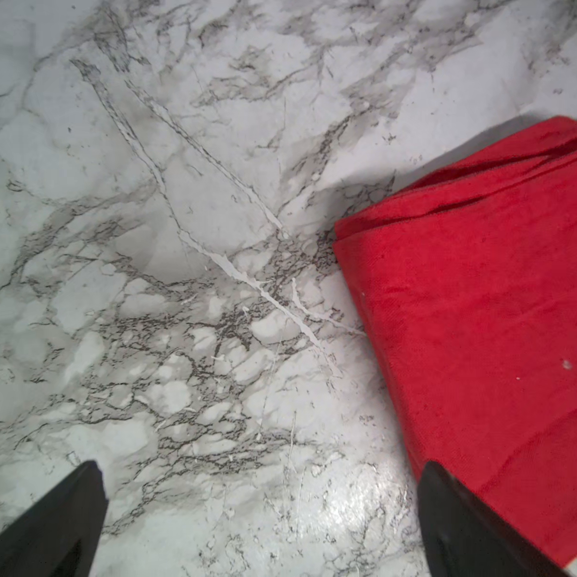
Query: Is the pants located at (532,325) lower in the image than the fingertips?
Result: No.
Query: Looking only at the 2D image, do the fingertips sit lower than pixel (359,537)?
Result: No.
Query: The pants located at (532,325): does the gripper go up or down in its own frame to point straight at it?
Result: In the end effector's frame, pointing straight at the pants located at (532,325) requires the gripper to move down.
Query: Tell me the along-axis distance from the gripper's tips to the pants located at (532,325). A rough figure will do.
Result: Still 13 cm.
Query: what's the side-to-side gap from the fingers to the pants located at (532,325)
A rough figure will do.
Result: 19 cm right to line up with the pants located at (532,325).
